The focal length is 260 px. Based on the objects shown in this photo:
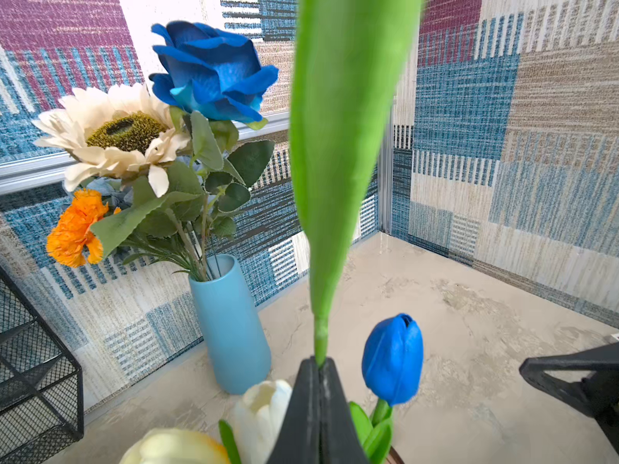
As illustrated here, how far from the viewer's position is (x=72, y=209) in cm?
27.0

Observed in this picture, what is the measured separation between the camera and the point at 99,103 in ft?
0.637

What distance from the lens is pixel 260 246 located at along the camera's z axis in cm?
62.3

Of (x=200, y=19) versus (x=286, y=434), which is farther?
(x=200, y=19)

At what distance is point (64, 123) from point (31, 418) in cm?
50.7

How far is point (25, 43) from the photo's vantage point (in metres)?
0.311

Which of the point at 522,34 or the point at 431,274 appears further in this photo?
the point at 431,274

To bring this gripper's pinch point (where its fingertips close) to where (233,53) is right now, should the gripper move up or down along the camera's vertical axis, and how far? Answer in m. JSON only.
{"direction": "up", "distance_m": 0.141}

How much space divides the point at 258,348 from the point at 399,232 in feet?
1.996

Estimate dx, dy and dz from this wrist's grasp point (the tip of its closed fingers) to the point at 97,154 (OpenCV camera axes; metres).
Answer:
(-0.130, -0.092, 0.064)

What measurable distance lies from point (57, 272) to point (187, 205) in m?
0.306

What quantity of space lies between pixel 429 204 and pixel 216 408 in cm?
68.0

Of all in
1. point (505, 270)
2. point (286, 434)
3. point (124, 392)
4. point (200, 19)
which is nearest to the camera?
point (286, 434)

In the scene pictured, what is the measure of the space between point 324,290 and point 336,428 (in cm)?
3.3

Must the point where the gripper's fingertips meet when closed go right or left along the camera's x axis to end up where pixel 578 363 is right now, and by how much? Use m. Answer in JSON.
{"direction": "right", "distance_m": 0.201}

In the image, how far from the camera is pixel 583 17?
39.2 cm

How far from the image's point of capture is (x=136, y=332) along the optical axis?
0.504 m

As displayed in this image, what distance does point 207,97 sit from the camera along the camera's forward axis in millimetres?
145

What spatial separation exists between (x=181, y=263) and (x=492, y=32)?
680 mm

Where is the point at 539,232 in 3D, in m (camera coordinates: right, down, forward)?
(0.505, 0.001, 0.553)

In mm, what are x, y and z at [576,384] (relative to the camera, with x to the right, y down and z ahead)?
(226, 120, 217)

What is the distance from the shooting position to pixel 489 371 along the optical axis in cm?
43.0

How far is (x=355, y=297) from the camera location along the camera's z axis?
24.10 inches

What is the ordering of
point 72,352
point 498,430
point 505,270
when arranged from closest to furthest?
point 498,430, point 72,352, point 505,270

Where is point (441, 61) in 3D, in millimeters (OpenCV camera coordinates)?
(304, -366, 576)

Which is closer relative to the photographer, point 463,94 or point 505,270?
point 463,94

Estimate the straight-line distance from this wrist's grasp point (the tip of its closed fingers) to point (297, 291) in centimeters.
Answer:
56.6
